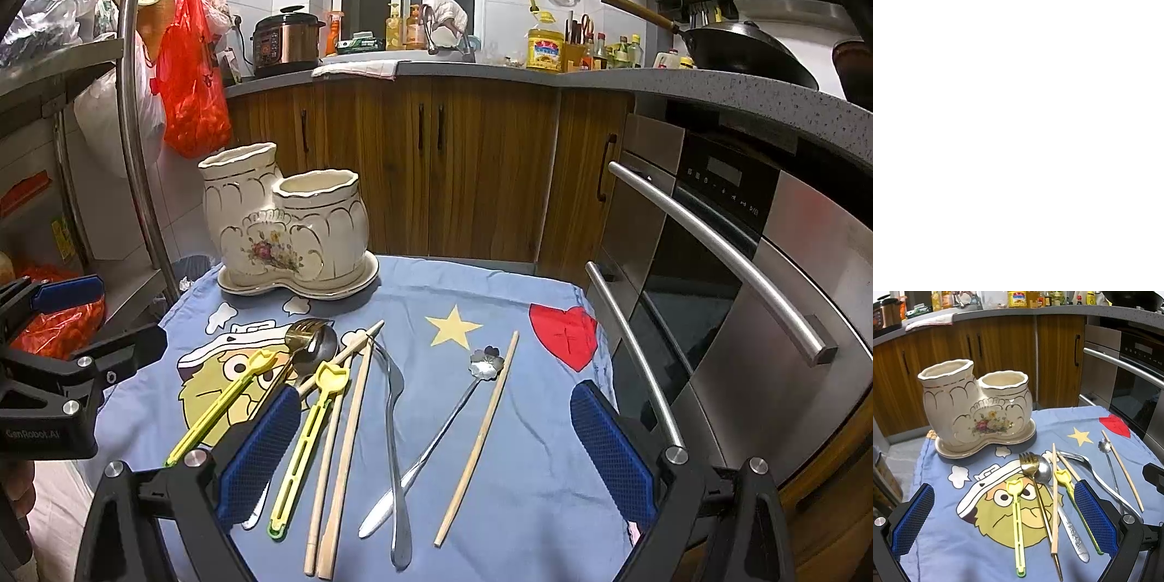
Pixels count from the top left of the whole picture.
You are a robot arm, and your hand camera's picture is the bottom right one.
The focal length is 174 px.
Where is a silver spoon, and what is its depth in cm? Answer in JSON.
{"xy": [1043, 471], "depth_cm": 25.0}
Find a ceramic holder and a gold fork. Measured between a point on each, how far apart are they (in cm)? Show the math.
Ceramic holder: at (976, 410), depth ≈ 24.3 cm
Gold fork: at (1030, 460), depth ≈ 26.1 cm
Offset in the image plane ≈ 10.9 cm
Depth offset = 26.1 - 24.3 = 1.8 cm
Distance = sqrt(offset in the image plane^2 + depth offset^2) = sqrt(10.9^2 + 1.8^2) = 11.0 cm
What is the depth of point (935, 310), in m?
1.122
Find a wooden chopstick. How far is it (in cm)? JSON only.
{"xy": [1055, 503], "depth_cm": 20.7}
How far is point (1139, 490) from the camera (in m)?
0.200
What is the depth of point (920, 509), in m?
0.086
